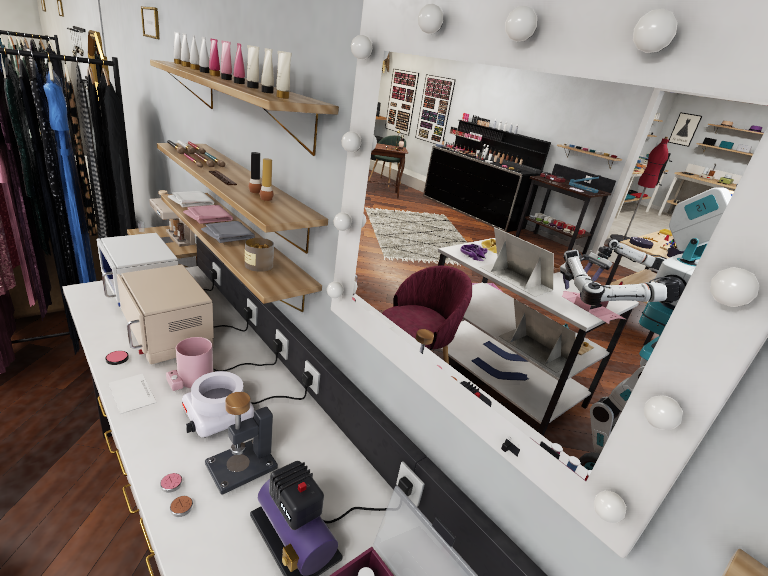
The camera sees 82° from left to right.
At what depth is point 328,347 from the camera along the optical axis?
1.445 meters

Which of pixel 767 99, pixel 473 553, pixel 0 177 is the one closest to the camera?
pixel 767 99

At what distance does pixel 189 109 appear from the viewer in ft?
6.652

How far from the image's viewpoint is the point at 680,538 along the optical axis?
0.695 meters

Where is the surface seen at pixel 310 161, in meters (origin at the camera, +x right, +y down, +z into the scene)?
(-0.219, -0.377, 1.320)

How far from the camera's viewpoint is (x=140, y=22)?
2354mm

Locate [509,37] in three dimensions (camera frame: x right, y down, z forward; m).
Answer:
(0.194, -0.388, 0.686)

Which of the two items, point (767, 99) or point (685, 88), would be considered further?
point (685, 88)

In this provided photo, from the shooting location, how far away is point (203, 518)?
3.521 ft

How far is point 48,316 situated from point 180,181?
165.7cm

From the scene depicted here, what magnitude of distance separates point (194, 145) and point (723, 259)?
1829 mm

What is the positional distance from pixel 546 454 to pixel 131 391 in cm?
124.6

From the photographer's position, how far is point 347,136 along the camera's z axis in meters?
1.033

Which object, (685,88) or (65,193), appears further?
(65,193)

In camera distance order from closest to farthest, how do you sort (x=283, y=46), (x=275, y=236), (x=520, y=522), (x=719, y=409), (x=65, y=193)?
(x=719, y=409) < (x=520, y=522) < (x=283, y=46) < (x=275, y=236) < (x=65, y=193)

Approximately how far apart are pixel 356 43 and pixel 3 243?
216.3 cm

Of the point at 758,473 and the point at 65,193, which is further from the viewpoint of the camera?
the point at 65,193

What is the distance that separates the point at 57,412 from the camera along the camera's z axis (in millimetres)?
2362

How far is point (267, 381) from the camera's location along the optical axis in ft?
5.059

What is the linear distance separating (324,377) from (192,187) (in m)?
1.349

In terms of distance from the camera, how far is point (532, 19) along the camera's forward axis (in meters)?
0.658

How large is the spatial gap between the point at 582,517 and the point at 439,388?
0.366m

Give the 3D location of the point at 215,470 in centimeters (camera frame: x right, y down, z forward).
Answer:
(-44.6, 48.3, 117.3)
